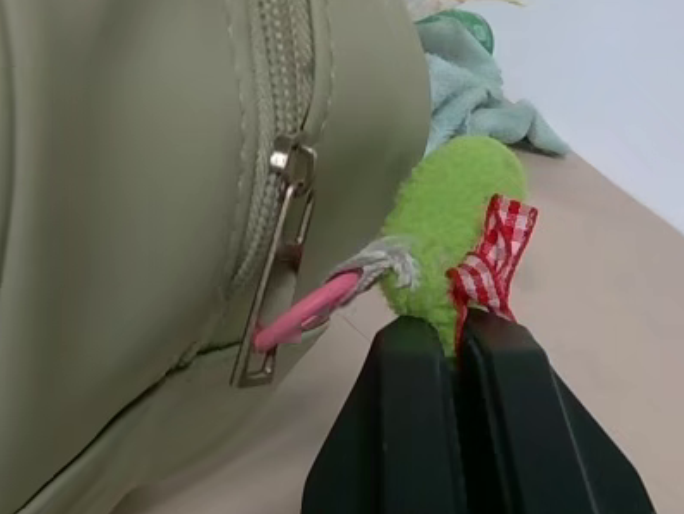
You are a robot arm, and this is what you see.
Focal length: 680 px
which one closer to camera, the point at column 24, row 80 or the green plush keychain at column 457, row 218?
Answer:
The point at column 24, row 80
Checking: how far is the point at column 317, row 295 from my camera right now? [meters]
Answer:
0.100 m
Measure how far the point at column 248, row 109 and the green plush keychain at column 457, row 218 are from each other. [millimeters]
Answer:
35 mm
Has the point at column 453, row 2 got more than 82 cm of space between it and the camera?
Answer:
No
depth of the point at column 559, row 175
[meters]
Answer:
0.547 m
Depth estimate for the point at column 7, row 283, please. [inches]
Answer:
3.2 in
